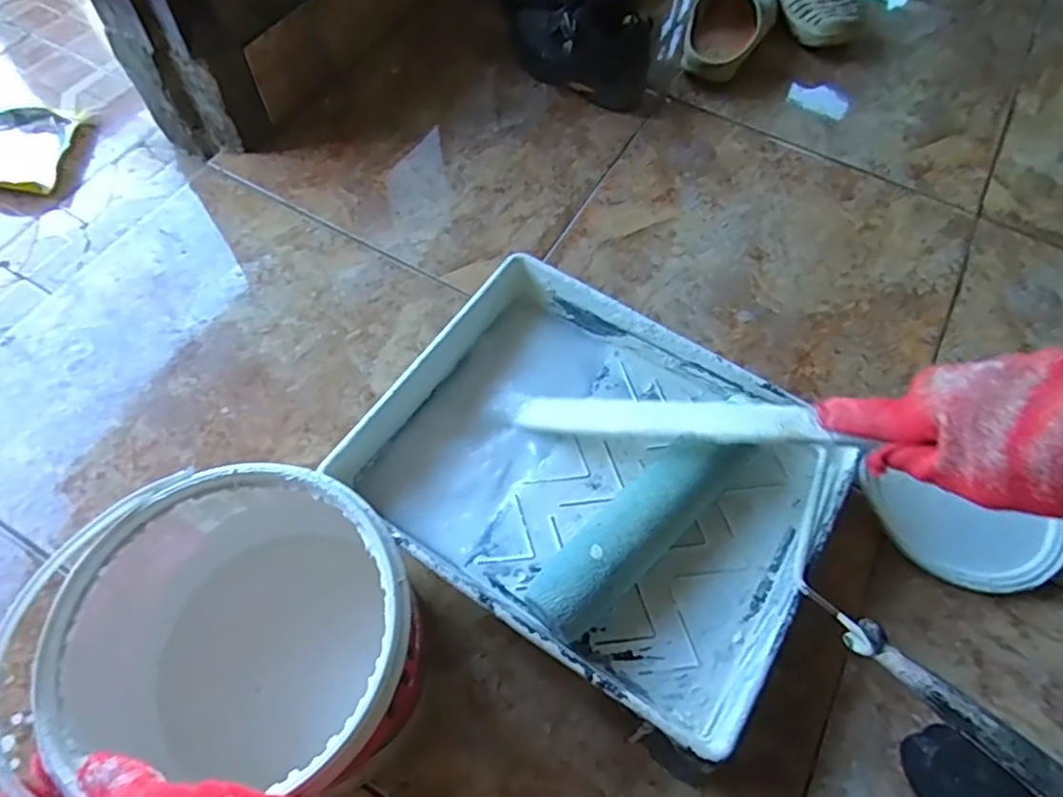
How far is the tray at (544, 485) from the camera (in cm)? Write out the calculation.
Edges: (411, 363), (788, 631)
True size ≈ 38.5 cm
Size in pixels = √((788 − 411)² + (631 − 363)²) = 463 px
Focal length ≈ 630 px
Distance = focal length × true size ÷ size in pixels = 630 × 38.5 ÷ 463 = 52.4 cm
